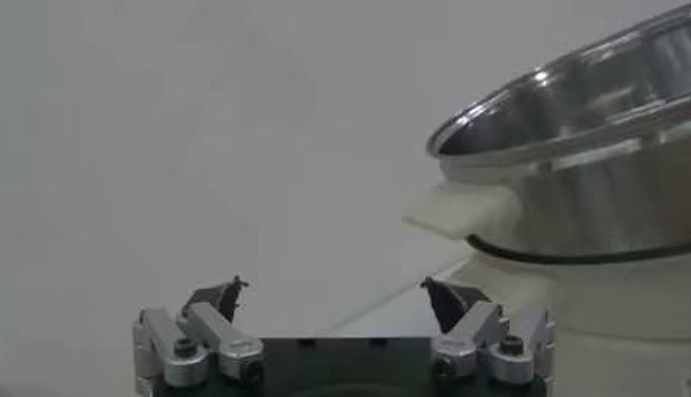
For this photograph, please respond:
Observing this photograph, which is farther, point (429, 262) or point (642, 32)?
point (429, 262)

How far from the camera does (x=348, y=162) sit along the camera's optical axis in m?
0.641

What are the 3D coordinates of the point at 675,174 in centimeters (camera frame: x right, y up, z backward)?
(15.1, 1.1, -23.7)

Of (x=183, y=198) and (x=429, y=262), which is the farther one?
(x=429, y=262)

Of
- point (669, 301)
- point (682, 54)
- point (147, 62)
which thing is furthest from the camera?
point (147, 62)

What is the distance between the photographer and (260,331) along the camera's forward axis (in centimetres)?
67.3

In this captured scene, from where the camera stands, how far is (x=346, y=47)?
0.609 meters

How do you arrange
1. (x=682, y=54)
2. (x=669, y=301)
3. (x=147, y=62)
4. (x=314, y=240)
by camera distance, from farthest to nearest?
(x=314, y=240) → (x=147, y=62) → (x=682, y=54) → (x=669, y=301)

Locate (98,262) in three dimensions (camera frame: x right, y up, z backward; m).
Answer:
(-0.319, -0.083, -0.615)

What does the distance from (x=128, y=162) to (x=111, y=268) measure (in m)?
0.142

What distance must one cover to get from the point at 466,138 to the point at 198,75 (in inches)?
13.15

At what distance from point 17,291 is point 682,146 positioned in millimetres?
698

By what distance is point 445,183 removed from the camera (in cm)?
34.6

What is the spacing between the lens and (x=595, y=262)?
10.86 inches

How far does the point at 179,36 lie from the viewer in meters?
0.571

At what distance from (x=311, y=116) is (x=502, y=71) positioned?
25.6cm

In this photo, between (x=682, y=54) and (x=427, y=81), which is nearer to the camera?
(x=682, y=54)

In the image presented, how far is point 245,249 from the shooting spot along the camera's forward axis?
64.4cm

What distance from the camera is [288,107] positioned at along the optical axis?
0.612m

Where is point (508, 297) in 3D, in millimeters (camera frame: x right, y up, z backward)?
(102, -62, -321)

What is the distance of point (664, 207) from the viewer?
0.804ft

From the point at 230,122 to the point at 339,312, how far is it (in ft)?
0.975

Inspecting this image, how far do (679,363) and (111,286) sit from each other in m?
0.593
